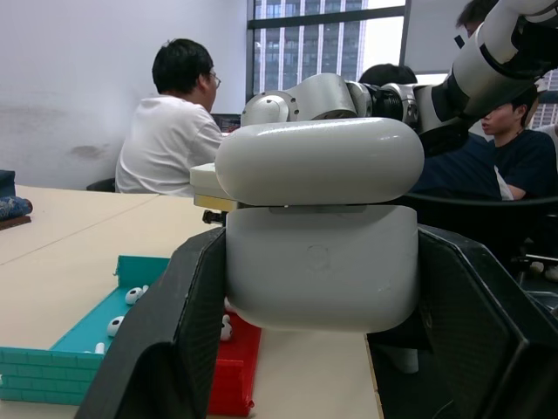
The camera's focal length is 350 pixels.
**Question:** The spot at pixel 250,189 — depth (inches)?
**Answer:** 3.4 inches

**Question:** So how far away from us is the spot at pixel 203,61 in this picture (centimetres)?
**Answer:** 109.8 centimetres

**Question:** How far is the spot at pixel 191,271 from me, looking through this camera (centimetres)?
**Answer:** 7.4 centimetres

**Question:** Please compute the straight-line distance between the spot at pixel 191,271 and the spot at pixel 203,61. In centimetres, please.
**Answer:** 116.3 centimetres

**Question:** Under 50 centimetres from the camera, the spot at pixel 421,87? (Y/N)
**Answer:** Y

